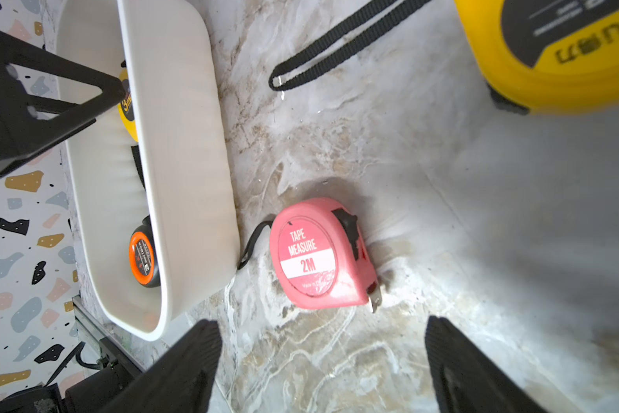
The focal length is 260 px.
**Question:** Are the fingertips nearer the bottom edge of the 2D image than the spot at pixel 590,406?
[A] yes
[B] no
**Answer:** B

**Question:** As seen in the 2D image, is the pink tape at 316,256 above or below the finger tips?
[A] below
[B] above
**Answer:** B

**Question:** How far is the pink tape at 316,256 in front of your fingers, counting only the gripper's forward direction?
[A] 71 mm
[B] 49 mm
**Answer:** B

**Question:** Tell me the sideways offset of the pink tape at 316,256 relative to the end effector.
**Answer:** 5 mm to the left

